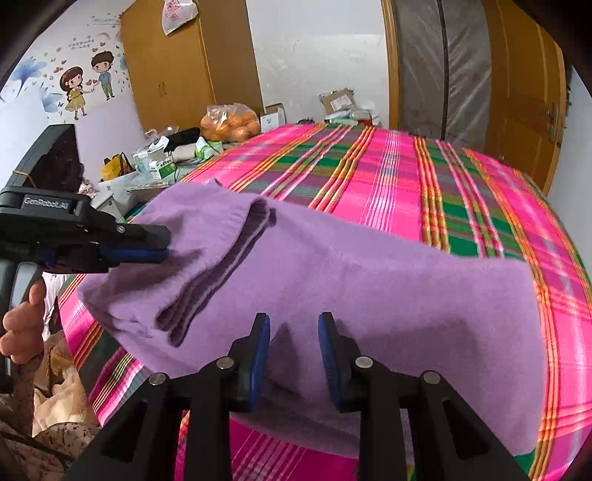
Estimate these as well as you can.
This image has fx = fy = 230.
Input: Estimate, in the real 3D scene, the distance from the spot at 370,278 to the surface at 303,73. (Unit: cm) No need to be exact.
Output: 169
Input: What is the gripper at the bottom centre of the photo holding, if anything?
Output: Nothing, its jaws are open
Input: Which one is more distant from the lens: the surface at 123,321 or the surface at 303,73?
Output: surface at 303,73
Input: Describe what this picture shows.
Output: An open black gripper is in front of a partly folded purple cloth on a pink and green plaid covering, with a hand and another black device at the left and a cluttered room behind.
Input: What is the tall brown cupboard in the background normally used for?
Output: Storing clothes or household items
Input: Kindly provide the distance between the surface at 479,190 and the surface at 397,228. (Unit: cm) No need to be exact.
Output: 21
